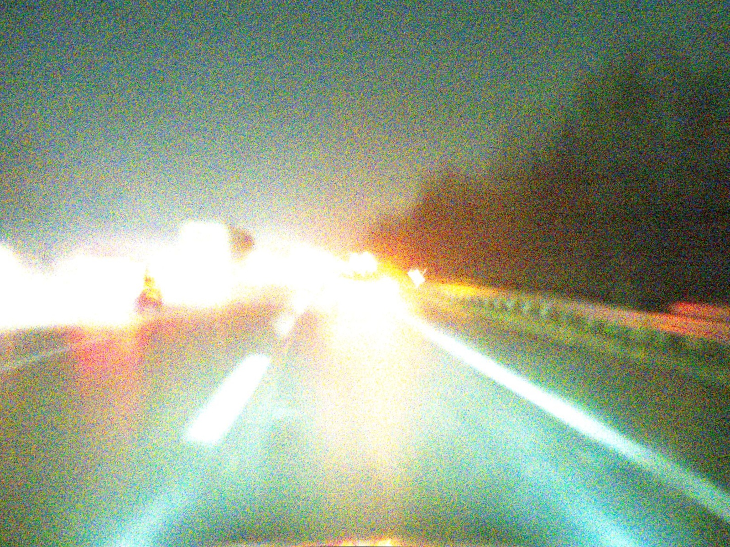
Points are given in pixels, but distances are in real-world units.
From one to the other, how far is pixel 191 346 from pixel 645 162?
1585 centimetres

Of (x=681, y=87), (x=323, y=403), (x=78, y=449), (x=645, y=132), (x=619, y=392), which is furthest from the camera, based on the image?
(x=645, y=132)

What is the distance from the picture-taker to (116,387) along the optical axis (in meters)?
9.39

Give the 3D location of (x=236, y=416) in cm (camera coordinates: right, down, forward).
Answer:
(-136, 144, 778)

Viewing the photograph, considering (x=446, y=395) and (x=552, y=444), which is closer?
(x=552, y=444)

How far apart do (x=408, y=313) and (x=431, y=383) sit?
35.7ft

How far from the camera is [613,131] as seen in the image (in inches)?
1050

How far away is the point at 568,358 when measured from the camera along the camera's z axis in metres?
12.8

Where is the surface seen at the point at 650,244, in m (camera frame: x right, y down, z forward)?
(9.01, -0.87, 23.36)

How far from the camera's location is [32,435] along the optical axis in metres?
6.78

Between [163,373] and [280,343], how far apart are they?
15.6 feet

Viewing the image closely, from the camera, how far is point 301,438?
6736mm

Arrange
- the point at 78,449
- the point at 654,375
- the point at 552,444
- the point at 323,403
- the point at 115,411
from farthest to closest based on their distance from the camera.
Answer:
1. the point at 654,375
2. the point at 323,403
3. the point at 115,411
4. the point at 552,444
5. the point at 78,449

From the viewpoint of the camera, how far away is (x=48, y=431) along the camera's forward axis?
271 inches

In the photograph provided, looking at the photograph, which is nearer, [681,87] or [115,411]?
[115,411]

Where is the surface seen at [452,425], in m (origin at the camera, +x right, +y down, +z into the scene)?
(0.87, 1.44, 7.33)

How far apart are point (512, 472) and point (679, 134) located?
1724 centimetres

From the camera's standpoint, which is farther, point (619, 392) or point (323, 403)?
point (619, 392)

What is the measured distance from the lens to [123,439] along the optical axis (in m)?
6.56

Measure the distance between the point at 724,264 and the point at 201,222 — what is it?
2948 cm

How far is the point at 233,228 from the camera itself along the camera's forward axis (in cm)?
4579

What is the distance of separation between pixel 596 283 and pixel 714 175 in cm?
773

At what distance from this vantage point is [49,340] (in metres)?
15.2
